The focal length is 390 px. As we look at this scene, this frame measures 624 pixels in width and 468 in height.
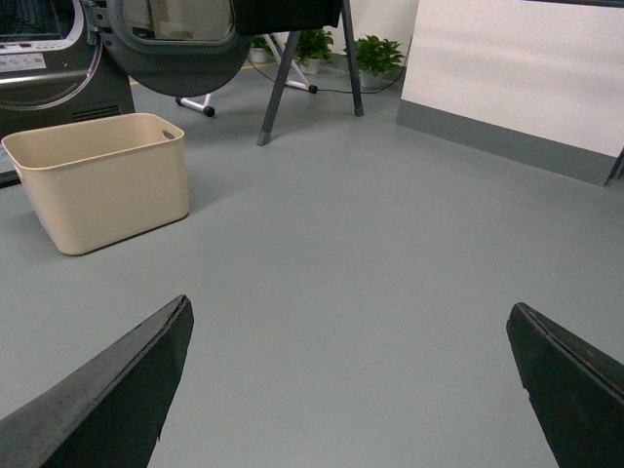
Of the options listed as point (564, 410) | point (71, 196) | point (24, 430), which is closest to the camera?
point (24, 430)

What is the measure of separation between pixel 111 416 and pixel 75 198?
0.959 meters

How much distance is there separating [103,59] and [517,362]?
1.450 meters

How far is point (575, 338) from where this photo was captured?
83 mm

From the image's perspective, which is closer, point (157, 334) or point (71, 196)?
point (157, 334)

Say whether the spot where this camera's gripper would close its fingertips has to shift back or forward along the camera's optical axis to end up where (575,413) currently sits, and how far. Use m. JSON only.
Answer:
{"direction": "back", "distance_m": 0.025}

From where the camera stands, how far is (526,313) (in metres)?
0.093

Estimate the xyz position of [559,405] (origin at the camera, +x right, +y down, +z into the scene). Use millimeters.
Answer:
(52, 35, 81)

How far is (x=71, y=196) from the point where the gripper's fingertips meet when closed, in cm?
95.3

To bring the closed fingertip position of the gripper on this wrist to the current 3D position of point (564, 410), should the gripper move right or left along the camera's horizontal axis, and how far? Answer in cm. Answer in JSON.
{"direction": "right", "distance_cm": 4.2}

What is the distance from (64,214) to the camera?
2.848 feet

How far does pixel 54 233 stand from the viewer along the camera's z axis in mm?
903

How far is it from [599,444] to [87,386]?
9.3 cm

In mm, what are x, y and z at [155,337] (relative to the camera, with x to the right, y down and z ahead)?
(-32, 20, 80)

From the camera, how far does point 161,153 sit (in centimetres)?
95.8

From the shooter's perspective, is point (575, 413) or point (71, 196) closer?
point (575, 413)

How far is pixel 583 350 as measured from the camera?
0.079m

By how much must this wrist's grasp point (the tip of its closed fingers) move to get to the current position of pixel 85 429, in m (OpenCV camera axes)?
(-0.046, 0.011, -0.042)

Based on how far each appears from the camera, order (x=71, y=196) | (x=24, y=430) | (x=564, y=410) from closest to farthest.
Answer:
(x=24, y=430)
(x=564, y=410)
(x=71, y=196)

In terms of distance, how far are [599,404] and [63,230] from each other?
3.340 feet

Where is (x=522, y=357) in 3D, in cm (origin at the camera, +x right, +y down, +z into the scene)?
(5.2, 2.9, 9.5)

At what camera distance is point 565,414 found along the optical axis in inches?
3.13

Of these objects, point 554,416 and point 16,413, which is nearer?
point 16,413

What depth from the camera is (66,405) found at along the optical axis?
0.062 metres

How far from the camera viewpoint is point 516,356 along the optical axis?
9.7cm
